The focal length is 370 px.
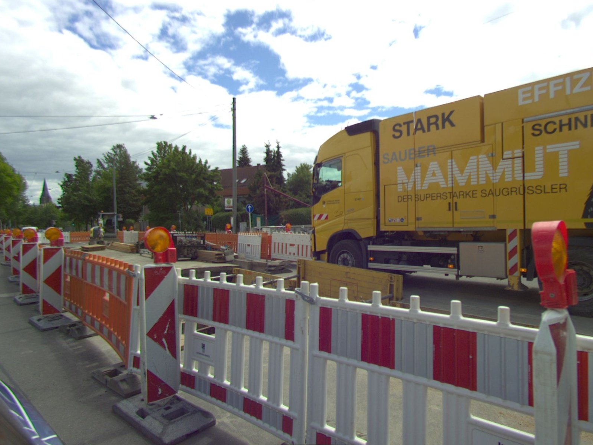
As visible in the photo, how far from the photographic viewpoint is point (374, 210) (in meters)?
8.15

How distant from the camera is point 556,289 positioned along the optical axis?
24.2 ft

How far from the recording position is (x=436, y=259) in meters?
7.77

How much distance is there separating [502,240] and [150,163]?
4935 cm

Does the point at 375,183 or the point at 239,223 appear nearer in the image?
the point at 375,183

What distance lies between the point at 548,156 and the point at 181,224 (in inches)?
1539

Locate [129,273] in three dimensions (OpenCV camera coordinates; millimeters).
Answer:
(-4768, 1411, 10796)

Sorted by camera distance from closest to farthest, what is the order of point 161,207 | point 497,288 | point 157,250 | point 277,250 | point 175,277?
1. point 497,288
2. point 175,277
3. point 277,250
4. point 157,250
5. point 161,207

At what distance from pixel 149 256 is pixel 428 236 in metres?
12.2

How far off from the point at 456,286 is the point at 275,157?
3306 centimetres

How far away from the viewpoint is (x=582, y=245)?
1115 millimetres

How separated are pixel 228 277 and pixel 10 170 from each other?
140ft

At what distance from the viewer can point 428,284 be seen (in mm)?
8276

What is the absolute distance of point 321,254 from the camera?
379 inches

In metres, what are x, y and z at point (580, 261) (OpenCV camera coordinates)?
(0.97, 0.13, 1.22)

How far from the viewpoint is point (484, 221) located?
639cm

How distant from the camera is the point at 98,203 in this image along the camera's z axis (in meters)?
68.4

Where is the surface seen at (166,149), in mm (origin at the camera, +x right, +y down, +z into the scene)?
(-16694, -9173, 48356)

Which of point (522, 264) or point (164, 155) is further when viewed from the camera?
point (164, 155)

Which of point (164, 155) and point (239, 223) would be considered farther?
point (164, 155)

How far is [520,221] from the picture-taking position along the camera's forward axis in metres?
5.94

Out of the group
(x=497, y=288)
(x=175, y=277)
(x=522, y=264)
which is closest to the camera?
(x=522, y=264)

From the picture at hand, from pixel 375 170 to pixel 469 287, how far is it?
10.5 feet
